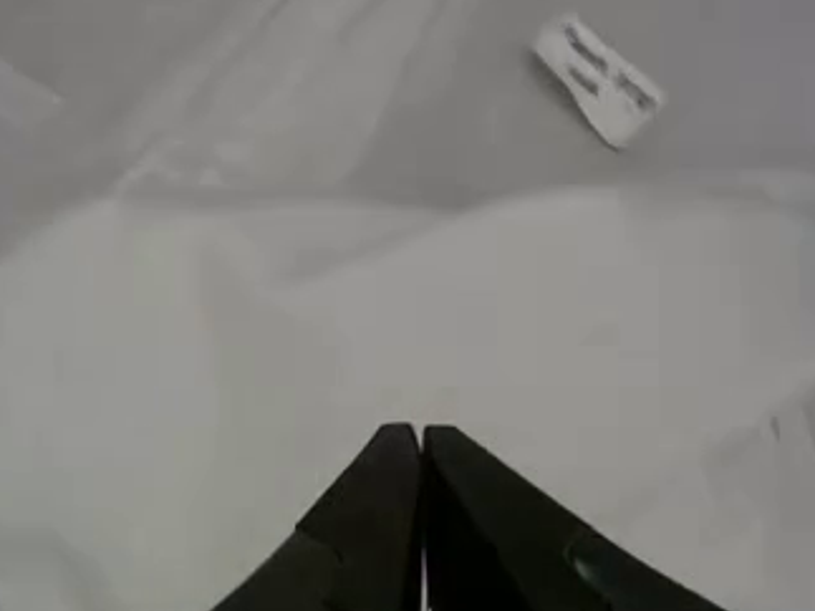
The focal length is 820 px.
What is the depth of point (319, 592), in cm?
6.3
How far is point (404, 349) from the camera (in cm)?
25.3
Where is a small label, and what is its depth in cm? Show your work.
Pixel: (619, 99)
Opposite edges: (546, 29), (642, 125)
Size in the image = sqrt((642 - 546)**2 + (125 - 29)**2) = 136 px
Physical size ~ 5.3 cm
Depth = focal length * physical size / size in the image = 820 * 5.3 / 136 = 32.0 cm
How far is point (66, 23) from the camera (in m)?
0.253
